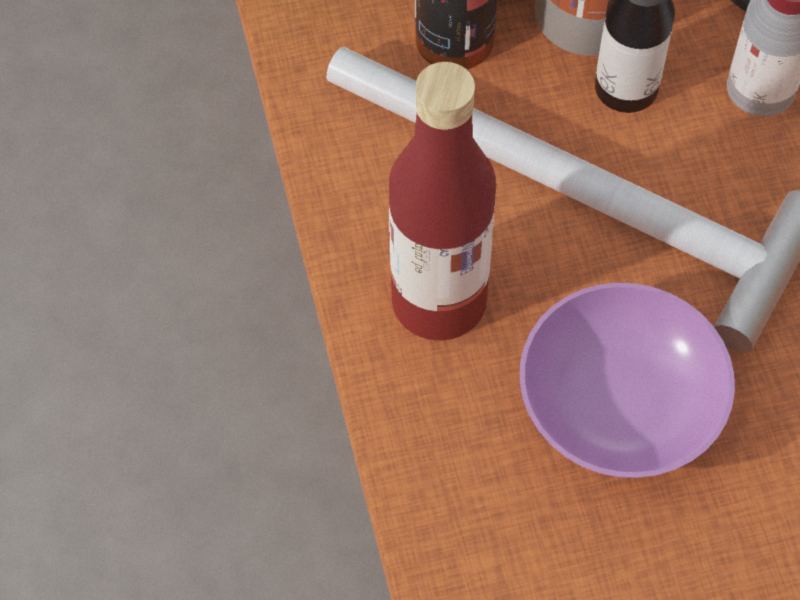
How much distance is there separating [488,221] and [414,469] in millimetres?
162

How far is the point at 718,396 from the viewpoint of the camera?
102.4cm

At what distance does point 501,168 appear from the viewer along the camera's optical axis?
1126mm

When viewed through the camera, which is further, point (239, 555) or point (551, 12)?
point (239, 555)

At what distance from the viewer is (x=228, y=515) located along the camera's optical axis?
1792 mm

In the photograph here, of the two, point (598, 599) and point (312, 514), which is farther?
point (312, 514)

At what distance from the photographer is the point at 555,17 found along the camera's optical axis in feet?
3.766

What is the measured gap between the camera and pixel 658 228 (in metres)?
1.082

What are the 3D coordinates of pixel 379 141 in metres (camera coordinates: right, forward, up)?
(-0.014, 1.136, 0.104)

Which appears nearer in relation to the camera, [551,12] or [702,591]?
[702,591]

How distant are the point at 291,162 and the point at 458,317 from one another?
16.9 cm

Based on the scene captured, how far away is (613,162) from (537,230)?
0.073 meters

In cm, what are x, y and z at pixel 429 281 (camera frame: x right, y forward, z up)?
(1.7, 100.1, 1.1)

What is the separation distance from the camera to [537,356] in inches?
40.86

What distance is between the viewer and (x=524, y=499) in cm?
101.9

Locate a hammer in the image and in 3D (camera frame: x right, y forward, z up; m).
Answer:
(618, 201), at (0.138, 1.087, 0.062)

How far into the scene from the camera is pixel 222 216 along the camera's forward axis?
6.430ft

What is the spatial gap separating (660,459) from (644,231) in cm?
15.7
